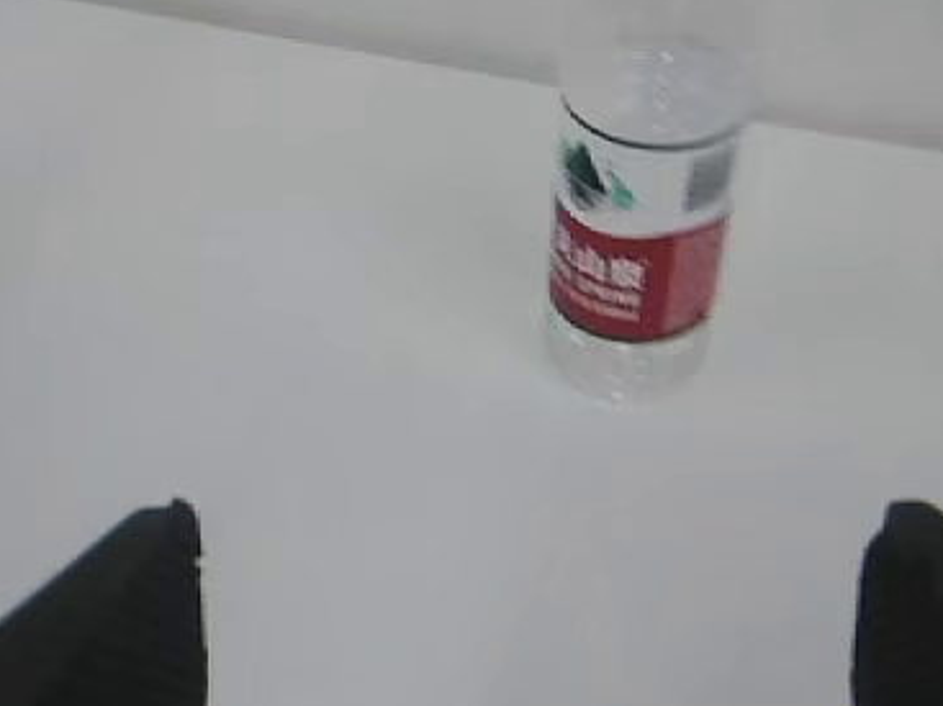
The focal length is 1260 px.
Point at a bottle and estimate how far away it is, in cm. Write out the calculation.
Location: (659, 83)
Opposite edges: (562, 86), (755, 96)
Size in pixels = √((755 - 562)² + (96 - 86)²) = 193 px
Real size ≈ 6.0 cm
Distance = focal length × real size / size in pixels = 1260 × 6.0 / 193 = 39.2 cm
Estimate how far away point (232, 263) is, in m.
0.524
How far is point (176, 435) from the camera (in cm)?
45.4
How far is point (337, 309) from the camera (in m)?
0.504
